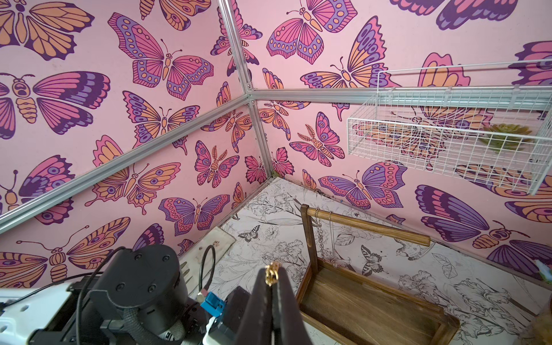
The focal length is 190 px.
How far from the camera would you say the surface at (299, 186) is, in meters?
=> 0.892 meters
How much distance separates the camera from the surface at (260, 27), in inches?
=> 25.6 inches
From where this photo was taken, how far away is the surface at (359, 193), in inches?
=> 28.0 inches
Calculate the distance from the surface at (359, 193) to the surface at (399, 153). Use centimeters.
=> 21.2 centimeters
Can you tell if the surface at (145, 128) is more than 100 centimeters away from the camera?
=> no
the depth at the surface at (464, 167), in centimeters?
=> 45.6 centimeters
